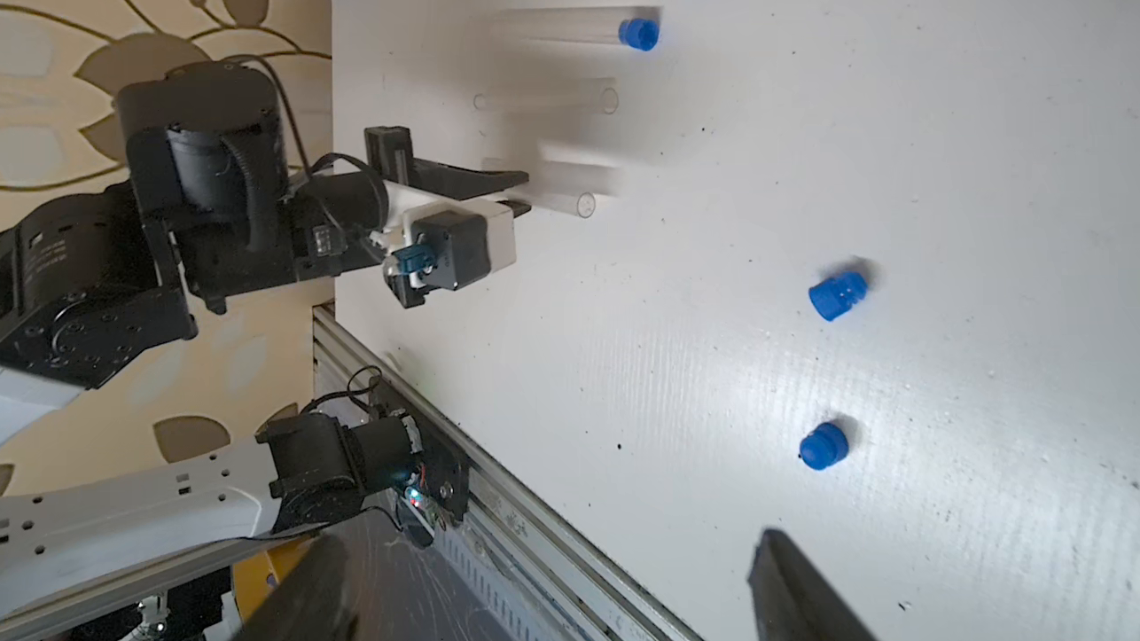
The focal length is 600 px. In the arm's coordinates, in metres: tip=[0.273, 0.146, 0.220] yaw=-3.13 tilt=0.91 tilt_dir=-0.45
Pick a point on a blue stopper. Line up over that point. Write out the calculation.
Blue stopper: pixel (844, 289)
Going straight down, the gripper lands at: (957, 333)
Offset right in the image ~ -0.039 m
Offset up in the image ~ 0.012 m
Image right, in the arm's axes = (cos(yaw), sin(yaw)) = (cos(-3.13), sin(-3.13)) = (-1.000, -0.012)
Image up, in the arm's axes = (-sin(yaw), cos(yaw)) = (0.012, -1.000)
Move = offset right * image right + offset up * image up = -0.039 * (-1.000, -0.012) + 0.012 * (0.012, -1.000) = (0.039, -0.012) m
New position = tip + move = (0.273, 0.146) + (0.039, -0.012) = (0.312, 0.134) m
Distance to move = sqrt(0.039**2 + (-0.012)**2) = 0.041 m
Lined up before the move (within 0.02 m)? 0.041 >= 0.02, so no
